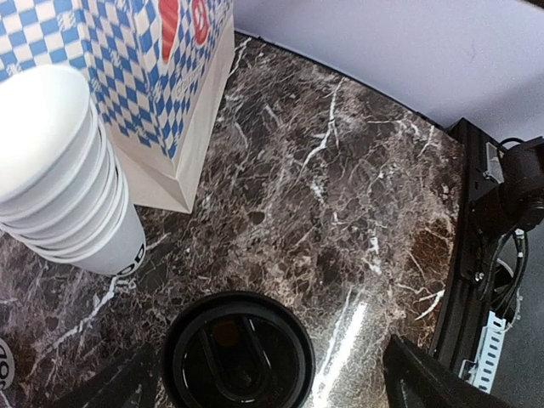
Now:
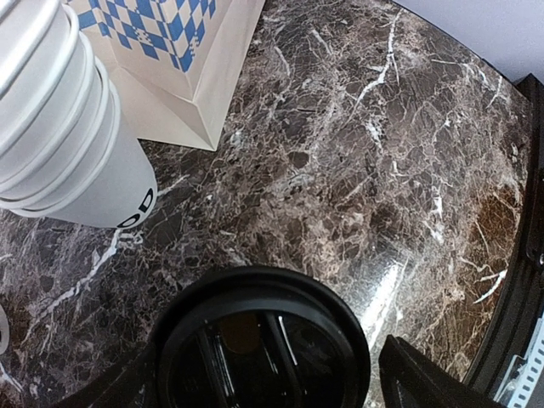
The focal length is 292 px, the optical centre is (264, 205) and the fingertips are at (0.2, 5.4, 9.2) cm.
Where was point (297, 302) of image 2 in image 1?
[265, 310]
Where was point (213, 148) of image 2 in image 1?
[189, 211]
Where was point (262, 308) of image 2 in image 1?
[241, 312]
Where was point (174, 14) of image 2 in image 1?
[166, 120]
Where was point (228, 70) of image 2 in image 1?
[199, 148]
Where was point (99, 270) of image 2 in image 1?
[99, 311]
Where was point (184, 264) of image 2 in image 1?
[170, 303]
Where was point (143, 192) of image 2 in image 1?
[138, 247]
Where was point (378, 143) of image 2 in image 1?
[321, 199]
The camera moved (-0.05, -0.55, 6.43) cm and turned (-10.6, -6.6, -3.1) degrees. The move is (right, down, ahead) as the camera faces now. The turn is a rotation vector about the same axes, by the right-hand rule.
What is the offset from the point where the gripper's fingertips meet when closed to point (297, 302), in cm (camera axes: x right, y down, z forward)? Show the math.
In image 1: (265, 310)
Lens distortion: small
Corrected for the turn = (265, 310) rotated by (10.6, 6.6, 3.1) degrees = (294, 253)
Disparity in y = 253 - 302 = -49 px
Pixels from centre = 253 - 205 = 48 px
Depth = (focal length * move down - pixels from centre * move ahead) / disparity = (292 * (-0.55) - 48 * 6.43) / (-49) = (-160.6 - 308.64) / (-49) = -469.24 / (-49) = 9.6 cm
Right of the camera = (x - centre x) * depth / focal length = (297 - 264) * 9.6 / 292 = 1.1 cm
Down from the camera = (y - centre y) * depth / focal length = (302 - 205) * 9.6 / 292 = 3.2 cm
From the fingertips = (right, down, depth) - fingertips = (1.1, 3.2, 9.6) - (0.2, 5.4, 9.2) = (0.9, -2.2, 0.4) cm
Between the fingers? maybe
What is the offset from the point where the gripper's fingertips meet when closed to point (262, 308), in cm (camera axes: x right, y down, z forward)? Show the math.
In image 1: (241, 312)
Lens distortion: small
Corrected for the turn = (241, 312) rotated by (10.6, 6.6, 3.1) degrees = (271, 253)
Disparity in y = 253 - 308 = -55 px
Pixels from centre = 253 - 205 = 48 px
Depth = (focal length * move down - pixels from centre * move ahead) / disparity = (292 * (-0.55) - 48 * 6.43) / (-55) = (-160.6 - 308.64) / (-55) = -469.24 / (-55) = 8.5 cm
Right of the camera ≈ -0.1 cm
Down from the camera ≈ 3.2 cm
From the fingertips = (right, down, depth) - fingertips = (-0.1, 3.2, 8.5) - (0.2, 5.4, 9.2) = (-0.3, -2.2, -0.7) cm
Between the fingers? no
